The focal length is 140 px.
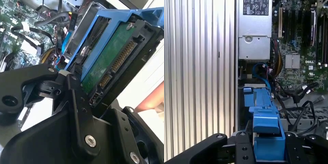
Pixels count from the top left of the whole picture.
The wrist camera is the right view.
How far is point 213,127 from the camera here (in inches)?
18.10

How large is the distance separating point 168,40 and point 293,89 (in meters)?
0.430

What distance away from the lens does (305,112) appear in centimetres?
40.5

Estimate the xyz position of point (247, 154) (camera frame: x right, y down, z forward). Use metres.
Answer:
(0.001, 0.046, 0.084)

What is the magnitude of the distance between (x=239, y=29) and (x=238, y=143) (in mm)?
224

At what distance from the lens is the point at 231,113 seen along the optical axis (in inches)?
17.89

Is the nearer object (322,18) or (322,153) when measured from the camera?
(322,153)

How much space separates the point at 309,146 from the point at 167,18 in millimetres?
524

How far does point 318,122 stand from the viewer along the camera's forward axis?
0.295 m

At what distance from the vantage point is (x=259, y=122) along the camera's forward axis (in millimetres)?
109

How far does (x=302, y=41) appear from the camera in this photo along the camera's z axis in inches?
15.77

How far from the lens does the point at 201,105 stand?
0.456 m

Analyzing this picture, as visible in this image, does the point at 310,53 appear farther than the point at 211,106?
No

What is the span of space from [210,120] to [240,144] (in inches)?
15.37

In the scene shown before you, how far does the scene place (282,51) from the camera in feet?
1.339

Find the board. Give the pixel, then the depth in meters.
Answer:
(302, 44), 0.403 meters

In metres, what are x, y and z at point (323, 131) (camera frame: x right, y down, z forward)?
(0.176, 0.111, 0.294)
